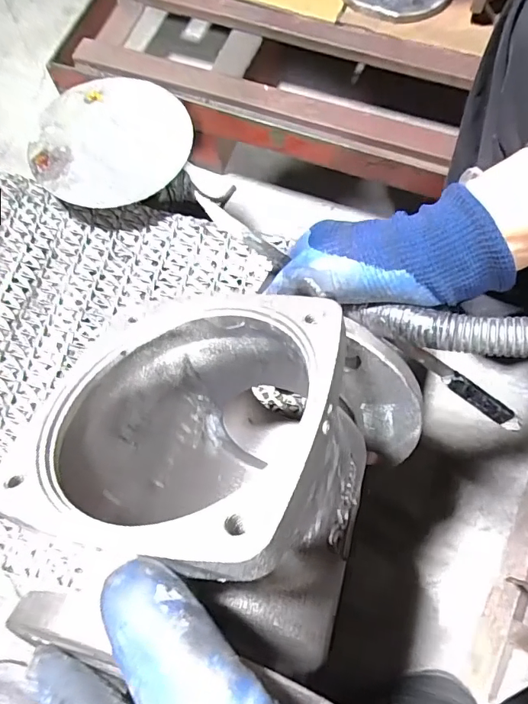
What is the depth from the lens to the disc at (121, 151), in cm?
49.6
